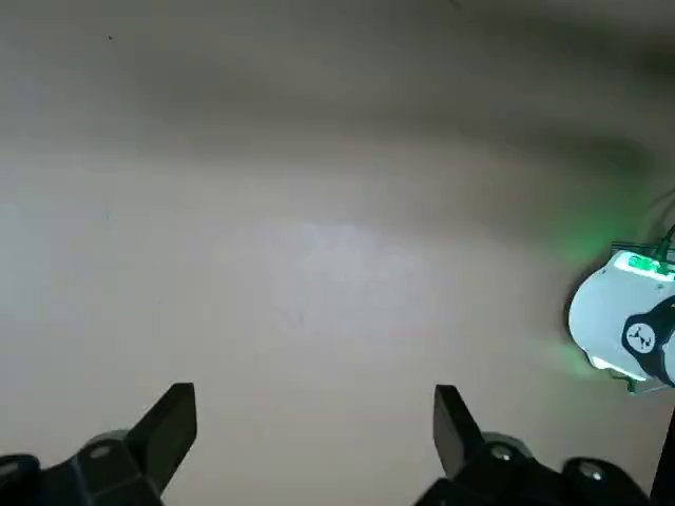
Q1. Check if the spot at (x=161, y=273) is closer to camera than the spot at (x=494, y=392).
A1. yes

Q2. Range to the spot at (x=205, y=238), in centimetres? Answer in a sentence.
A2. It's about 49.9 cm away.

Q3. Not the pixel distance, the real one: how far is the spot at (x=652, y=484) from the spot at (x=642, y=465), in centimetres? Tell me briefly.
A3. Straight line: 5.0 cm.

Q4. Need depth of the spot at (x=107, y=172) from the camera. I need it in centimetres. Answer in a sentence.
A4. The camera is 46.4 cm from the spot at (x=107, y=172).

